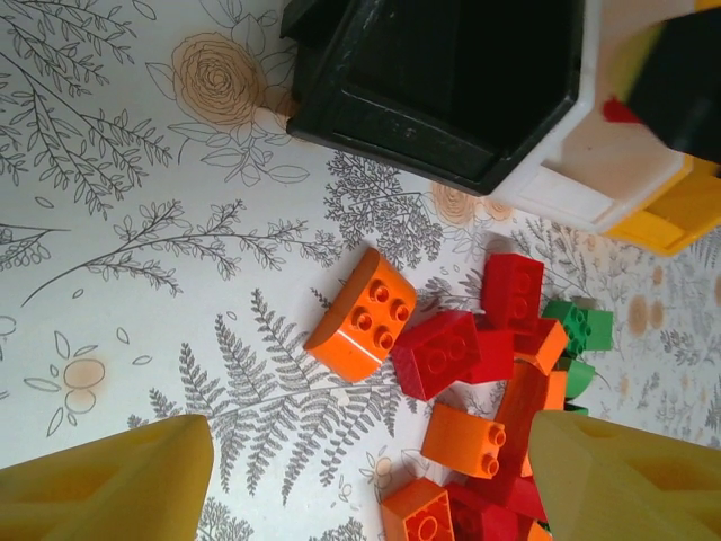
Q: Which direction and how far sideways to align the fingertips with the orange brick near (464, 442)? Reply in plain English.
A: Something like 5.4 cm to the right.
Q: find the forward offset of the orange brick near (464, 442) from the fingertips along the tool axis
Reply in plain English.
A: Close to 11.0 cm.
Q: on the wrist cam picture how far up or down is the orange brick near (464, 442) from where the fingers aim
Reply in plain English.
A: Go 12.2 cm down.
